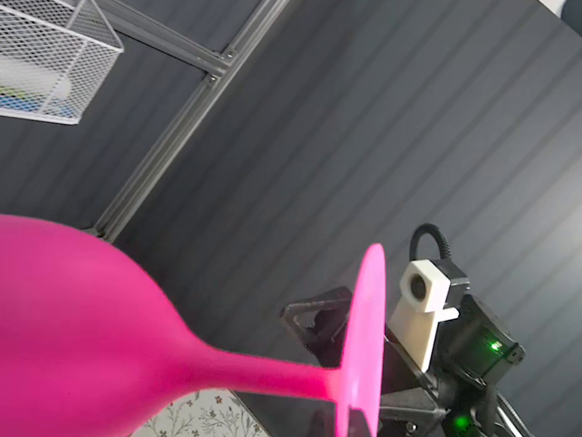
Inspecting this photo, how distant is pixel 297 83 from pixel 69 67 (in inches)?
18.75

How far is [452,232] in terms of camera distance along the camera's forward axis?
0.773 m

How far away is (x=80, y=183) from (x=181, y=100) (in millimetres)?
251

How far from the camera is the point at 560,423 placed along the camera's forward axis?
2.446 feet

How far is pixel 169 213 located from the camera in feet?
3.236

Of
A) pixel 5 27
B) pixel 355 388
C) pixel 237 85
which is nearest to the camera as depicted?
pixel 355 388

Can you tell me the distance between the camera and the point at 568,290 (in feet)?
2.347

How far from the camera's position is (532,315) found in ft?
2.433

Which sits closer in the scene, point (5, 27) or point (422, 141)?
point (5, 27)

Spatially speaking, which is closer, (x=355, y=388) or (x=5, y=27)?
(x=355, y=388)

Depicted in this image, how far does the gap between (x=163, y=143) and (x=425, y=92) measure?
57.5cm

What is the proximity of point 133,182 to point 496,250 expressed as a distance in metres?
0.791

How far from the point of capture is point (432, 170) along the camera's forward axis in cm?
77.3

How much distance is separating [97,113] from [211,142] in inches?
9.60

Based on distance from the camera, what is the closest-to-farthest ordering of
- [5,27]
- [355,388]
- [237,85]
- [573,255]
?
[355,388]
[5,27]
[573,255]
[237,85]

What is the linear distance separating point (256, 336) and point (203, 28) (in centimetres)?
60.2

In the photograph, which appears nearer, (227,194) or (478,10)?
(478,10)

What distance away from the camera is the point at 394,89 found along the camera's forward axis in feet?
2.563

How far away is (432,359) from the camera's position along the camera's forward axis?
0.411 metres

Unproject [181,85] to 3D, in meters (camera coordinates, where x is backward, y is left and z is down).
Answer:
(-0.858, 0.217, -0.254)

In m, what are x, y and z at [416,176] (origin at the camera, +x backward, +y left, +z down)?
(-0.784, -0.250, -0.078)

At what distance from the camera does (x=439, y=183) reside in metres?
0.771

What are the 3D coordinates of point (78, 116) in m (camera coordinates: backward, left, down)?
(-0.528, 0.254, -0.118)
